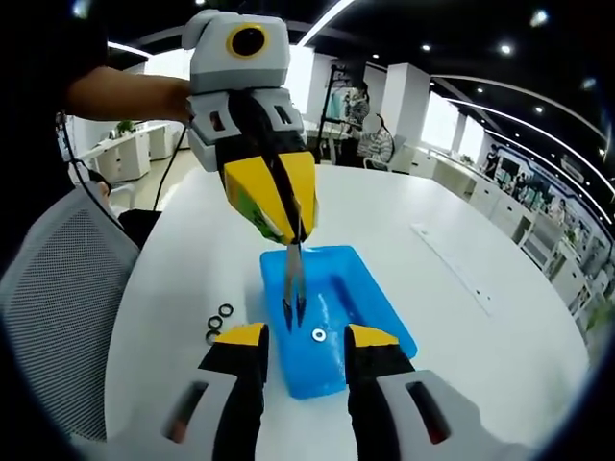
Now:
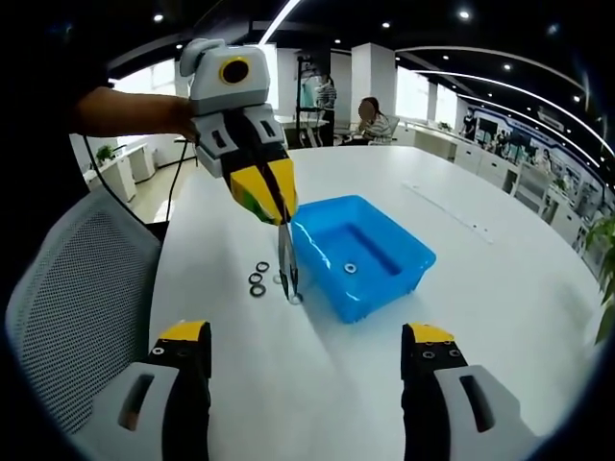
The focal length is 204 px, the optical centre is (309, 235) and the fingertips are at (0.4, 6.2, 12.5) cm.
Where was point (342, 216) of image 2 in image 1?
[329, 267]
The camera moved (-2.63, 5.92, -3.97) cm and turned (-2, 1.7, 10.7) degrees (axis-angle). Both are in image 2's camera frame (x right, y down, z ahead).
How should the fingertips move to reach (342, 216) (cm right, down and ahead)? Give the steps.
In image 1: (329, 267)
Lens distortion: small
Corrected for the turn = (329, 267) rotated by (2, -1.7, -10.7) degrees = (328, 256)
Parallax in y = 256 - 216 = 40 px
Pixels from centre = 256 - 235 = 21 px
Depth = (focal length · move down - pixels from centre · move ahead) / parallax = (204 · 5.92 - 21 · (-3.97)) / 40 = (1207.68 - (-83.37)) / 40 = 1291.05 / 40 = 32.3 cm
Right of the camera = (x - centre x) · depth / focal length = (342 - 309) · 32.3 / 204 = 5.2 cm
Down from the camera = (y - centre y) · depth / focal length = (216 - 235) · 32.3 / 204 = -3.0 cm
Offset = (right, down, depth) - fingertips = (5.2, -3.0, 32.3) - (0.4, 6.2, 12.5) = (4.8, -9.2, 19.8) cm
Between the fingers? no
